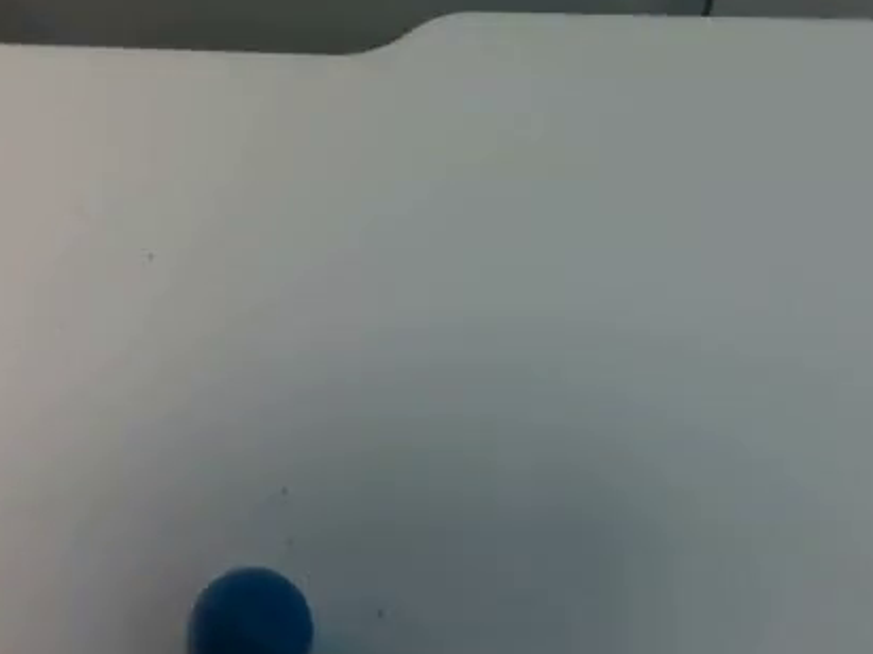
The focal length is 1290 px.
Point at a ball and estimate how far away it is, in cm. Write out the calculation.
Location: (253, 631)
Edge pixels: (187, 634), (313, 634)
Apparent size = 313 - 187 = 126 px
Physical size ≈ 4.1 cm
Distance = focal length × physical size / apparent size = 1290 × 4.1 / 126 = 42.0 cm
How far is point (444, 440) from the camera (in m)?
0.501
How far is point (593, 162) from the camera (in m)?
0.568
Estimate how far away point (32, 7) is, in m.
0.669
